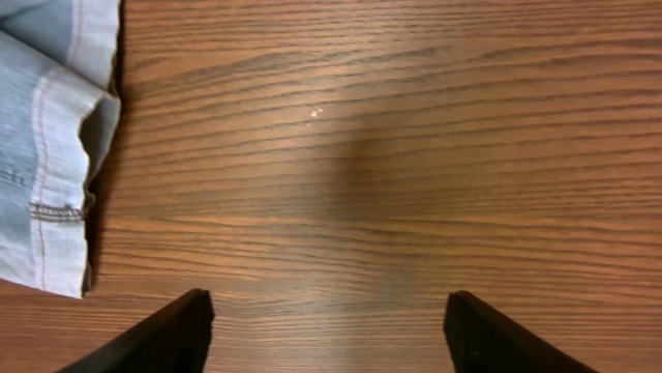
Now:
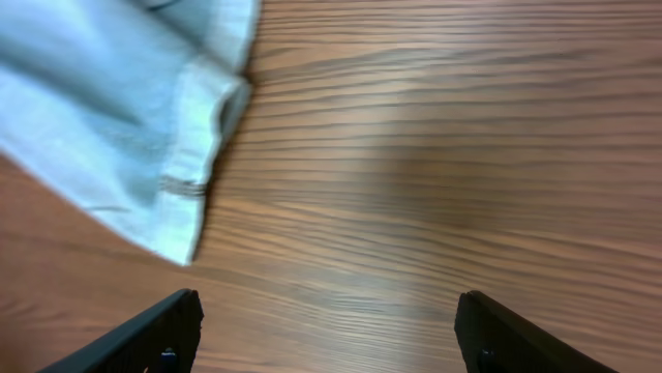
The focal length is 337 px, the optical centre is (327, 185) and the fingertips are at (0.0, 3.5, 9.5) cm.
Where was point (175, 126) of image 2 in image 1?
[38, 148]
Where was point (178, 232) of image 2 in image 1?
[64, 263]
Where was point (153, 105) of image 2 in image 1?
[7, 126]
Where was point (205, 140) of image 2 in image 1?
[75, 160]
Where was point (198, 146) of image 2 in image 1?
[68, 168]
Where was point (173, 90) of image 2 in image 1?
[29, 109]
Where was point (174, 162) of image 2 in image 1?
[43, 187]
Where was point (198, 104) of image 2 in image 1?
[60, 122]
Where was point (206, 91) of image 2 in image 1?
[67, 108]
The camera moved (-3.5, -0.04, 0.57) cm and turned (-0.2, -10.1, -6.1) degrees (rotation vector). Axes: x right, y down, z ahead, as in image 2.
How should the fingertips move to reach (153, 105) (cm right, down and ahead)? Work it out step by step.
In image 1: (7, 126)
Lens distortion: small
Corrected for the turn = (7, 126) rotated by (0.2, 10.1, 6.1) degrees = (111, 106)
Parallax in x = 111 − 153 = -42 px
Pixels from centre = 111 − 327 = -216 px
Depth = (focal length × move right − pixels from centre × move ahead) ÷ parallax = (337 × (-3.5) − (-216) × 0.57) ÷ (-42) = (-1179.5 − (-123.12)) ÷ (-42) = -1056.38 ÷ (-42) = 25.2 cm
Right of the camera ≈ -13.2 cm
Down from the camera ≈ -6.0 cm
From the fingertips = (right, down, depth) − fingertips = (-13.2, -6.0, 25.2) − (0.0, 3.5, 9.5) = (-13.2, -9.5, 15.7) cm
Would closing now pinch that exact spot? no
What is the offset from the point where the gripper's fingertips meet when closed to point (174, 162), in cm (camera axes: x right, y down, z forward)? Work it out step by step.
In image 1: (43, 187)
Lens distortion: small
Corrected for the turn = (43, 187) rotated by (0.2, 10.1, 6.1) degrees = (133, 162)
Parallax in x = 133 − 174 = -41 px
Pixels from centre = 133 − 327 = -194 px
Depth = (focal length × move right − pixels from centre × move ahead) ÷ parallax = (337 × (-3.5) − (-194) × 0.57) ÷ (-41) = (-1179.5 − (-110.58)) ÷ (-41) = -1068.92 ÷ (-41) = 26.1 cm
Right of the camera ≈ -12.0 cm
Down from the camera ≈ -1.8 cm
From the fingertips = (right, down, depth) − fingertips = (-12.0, -1.8, 26.1) − (0.0, 3.5, 9.5) = (-12.0, -5.3, 16.6) cm
Would closing now pinch that exact spot? no
